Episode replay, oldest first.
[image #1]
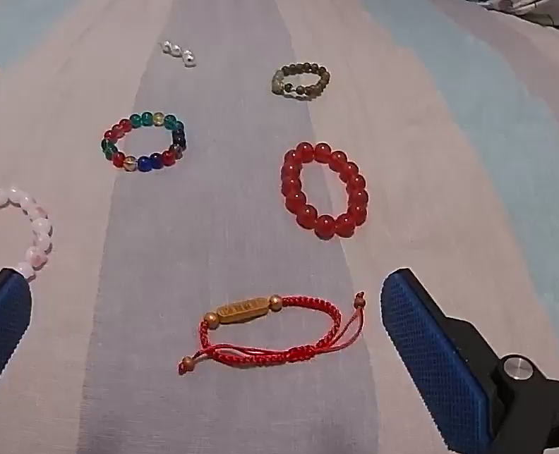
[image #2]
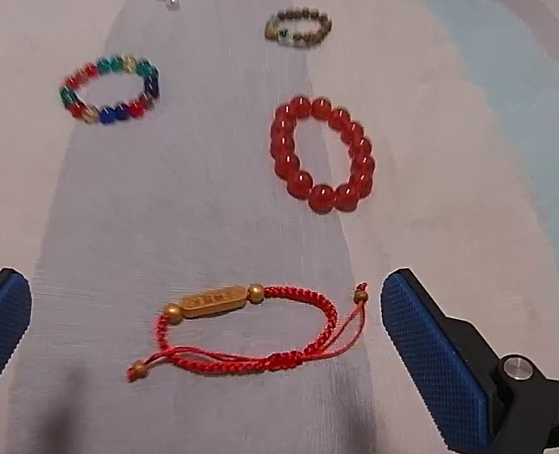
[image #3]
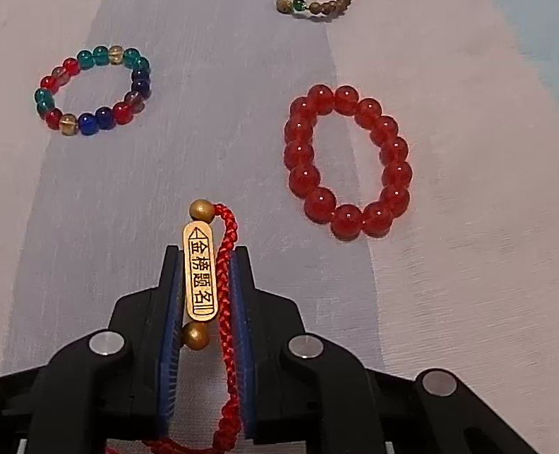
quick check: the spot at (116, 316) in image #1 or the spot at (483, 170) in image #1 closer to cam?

spot at (116, 316) in image #1

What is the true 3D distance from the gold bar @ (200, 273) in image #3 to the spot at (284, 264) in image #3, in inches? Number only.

2.6

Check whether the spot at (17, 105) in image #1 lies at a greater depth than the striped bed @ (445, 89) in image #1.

No

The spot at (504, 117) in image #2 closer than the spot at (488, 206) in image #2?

No

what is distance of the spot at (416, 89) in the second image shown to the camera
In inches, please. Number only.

11.9

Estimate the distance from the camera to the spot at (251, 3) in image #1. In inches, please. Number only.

21.2

